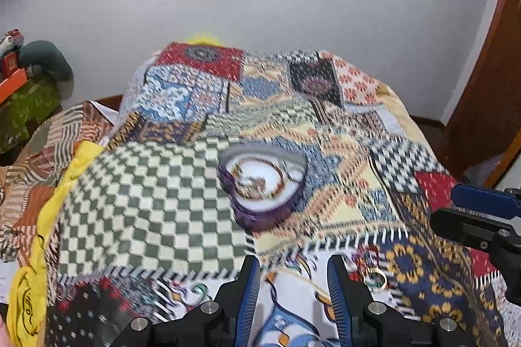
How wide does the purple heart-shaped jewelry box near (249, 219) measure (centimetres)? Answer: That'd be about 9.0cm.
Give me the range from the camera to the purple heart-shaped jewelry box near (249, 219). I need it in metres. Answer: 0.234m.
